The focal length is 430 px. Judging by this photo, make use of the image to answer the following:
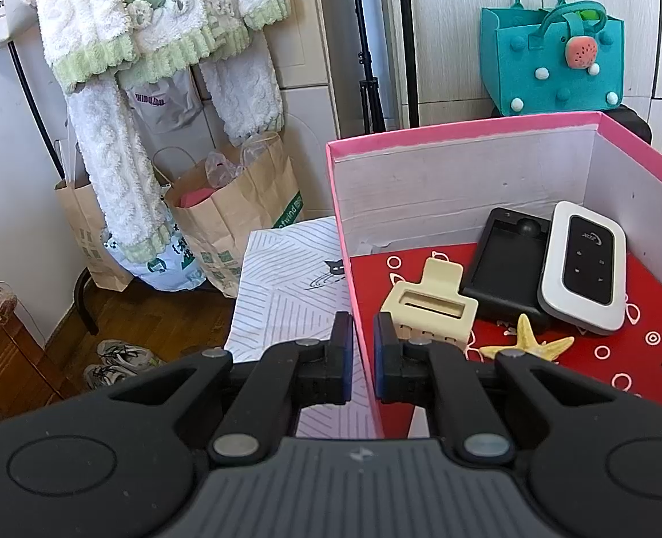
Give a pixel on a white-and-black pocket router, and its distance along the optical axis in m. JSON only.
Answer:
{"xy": [582, 270], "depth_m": 0.236}

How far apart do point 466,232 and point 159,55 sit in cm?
56.5

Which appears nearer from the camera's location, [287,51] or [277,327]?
[277,327]

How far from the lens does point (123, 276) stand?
3.724 ft

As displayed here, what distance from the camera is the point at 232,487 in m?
0.054

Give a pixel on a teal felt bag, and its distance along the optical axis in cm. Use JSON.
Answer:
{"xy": [553, 52], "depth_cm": 65.2}

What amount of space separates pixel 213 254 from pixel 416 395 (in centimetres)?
89.4

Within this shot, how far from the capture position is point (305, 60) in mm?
997

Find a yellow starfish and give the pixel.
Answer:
(526,341)

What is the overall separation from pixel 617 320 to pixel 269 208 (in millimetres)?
837

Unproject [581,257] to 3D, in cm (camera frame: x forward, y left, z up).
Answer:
(24.2, -16.1, 0.4)

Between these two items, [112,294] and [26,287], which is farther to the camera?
[112,294]

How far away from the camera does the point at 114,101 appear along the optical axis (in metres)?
0.587

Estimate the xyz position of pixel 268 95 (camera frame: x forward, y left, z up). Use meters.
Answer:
(0.997, 0.162, 0.427)

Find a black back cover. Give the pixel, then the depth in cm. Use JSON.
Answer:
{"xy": [508, 258], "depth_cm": 26.9}

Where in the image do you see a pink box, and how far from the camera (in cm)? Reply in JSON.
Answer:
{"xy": [468, 133], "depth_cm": 26.0}

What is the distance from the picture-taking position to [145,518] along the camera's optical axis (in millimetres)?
46

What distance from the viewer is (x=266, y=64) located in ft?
3.137

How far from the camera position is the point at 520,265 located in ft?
0.861

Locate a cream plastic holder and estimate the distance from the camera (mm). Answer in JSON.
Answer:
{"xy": [431, 307], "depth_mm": 244}

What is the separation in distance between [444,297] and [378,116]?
1.071m

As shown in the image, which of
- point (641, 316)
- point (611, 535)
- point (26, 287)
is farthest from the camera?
point (26, 287)

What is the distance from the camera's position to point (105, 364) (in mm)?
1065
